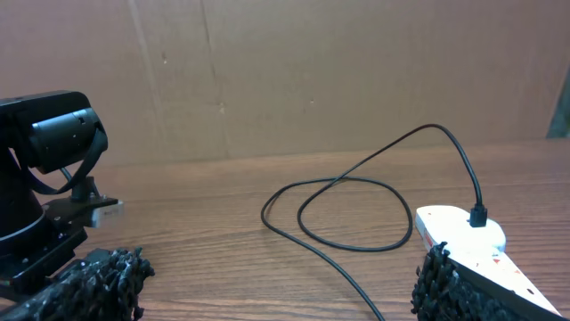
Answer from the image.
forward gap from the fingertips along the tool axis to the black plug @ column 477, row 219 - 0.166 metres
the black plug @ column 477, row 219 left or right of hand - right
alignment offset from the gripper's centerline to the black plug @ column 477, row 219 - 0.195 metres right and 0.104 metres down
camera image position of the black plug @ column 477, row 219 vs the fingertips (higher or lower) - higher
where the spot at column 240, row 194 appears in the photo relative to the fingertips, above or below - above
